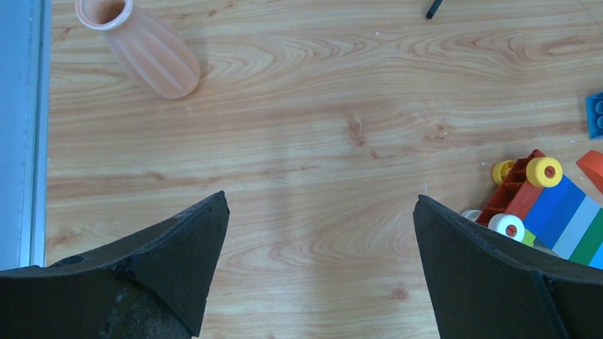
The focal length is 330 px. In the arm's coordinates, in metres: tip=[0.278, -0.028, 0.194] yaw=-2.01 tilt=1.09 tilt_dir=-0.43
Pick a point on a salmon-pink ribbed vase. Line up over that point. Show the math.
Salmon-pink ribbed vase: at (155, 57)
Going straight down, the gripper lands at: (320, 214)
Offset right in the image ≈ -0.138 m
Offset up in the image ≈ 0.123 m
Image right, in the arm's axes = (cos(yaw), sin(yaw)) = (cos(-2.01), sin(-2.01)) = (-0.425, -0.905)
Image up, in the arm's axes = (-sin(yaw), cos(yaw)) = (0.905, -0.425)
Move = offset right * image right + offset up * image up = -0.138 * (-0.425, -0.905) + 0.123 * (0.905, -0.425) = (0.170, 0.073) m
Goal = tip + move = (0.278, -0.028) + (0.170, 0.073) = (0.448, 0.045) m
Length of the move = sqrt(0.170^2 + 0.073^2) = 0.185 m
Lined up before the move (within 0.02 m)? 0.185 >= 0.02, so no
